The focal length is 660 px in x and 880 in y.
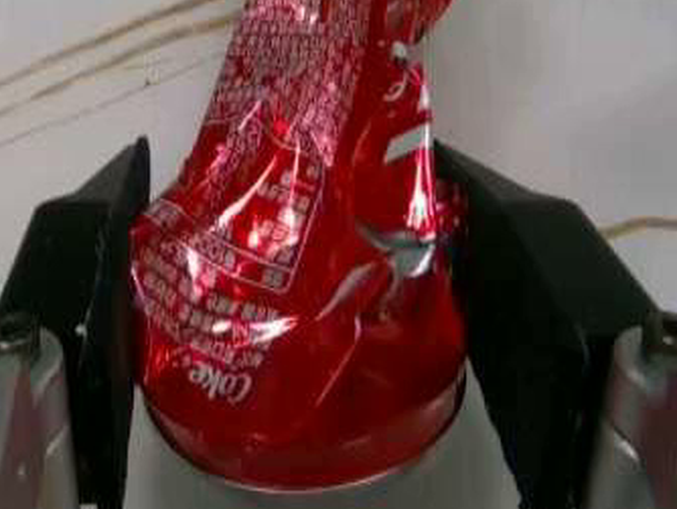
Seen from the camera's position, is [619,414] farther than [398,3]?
No

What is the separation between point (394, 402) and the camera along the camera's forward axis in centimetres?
10.7

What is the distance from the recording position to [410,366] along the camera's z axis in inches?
4.29

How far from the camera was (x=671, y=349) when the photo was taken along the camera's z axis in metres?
0.090

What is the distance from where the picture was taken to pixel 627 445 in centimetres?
9.4

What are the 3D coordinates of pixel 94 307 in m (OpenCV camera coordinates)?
(-0.035, 0.006, 0.091)

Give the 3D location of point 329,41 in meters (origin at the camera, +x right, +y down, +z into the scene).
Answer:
(-0.002, -0.030, 0.121)

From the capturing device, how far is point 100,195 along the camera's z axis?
11.1 cm

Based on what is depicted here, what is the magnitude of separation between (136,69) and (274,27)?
67 millimetres

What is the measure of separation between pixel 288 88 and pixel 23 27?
0.114m

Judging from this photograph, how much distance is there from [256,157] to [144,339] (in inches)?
1.18

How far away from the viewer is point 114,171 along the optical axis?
12.0cm

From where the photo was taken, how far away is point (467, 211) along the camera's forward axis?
0.124m

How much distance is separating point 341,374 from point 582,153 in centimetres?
8.4

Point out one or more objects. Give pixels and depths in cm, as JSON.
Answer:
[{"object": "crushed red can", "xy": [317, 130], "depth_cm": 11.5}]

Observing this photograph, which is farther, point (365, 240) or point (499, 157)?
point (499, 157)

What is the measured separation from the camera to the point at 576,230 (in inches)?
4.36

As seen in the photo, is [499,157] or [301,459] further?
[499,157]
